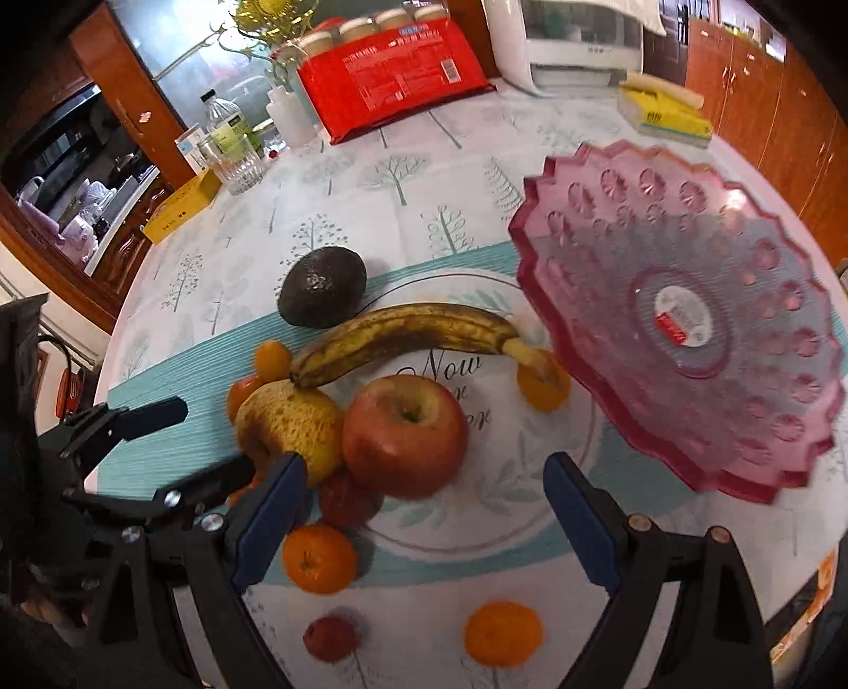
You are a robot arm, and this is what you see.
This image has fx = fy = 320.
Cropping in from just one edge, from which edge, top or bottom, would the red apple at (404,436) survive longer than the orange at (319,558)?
bottom

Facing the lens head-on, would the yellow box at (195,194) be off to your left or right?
right

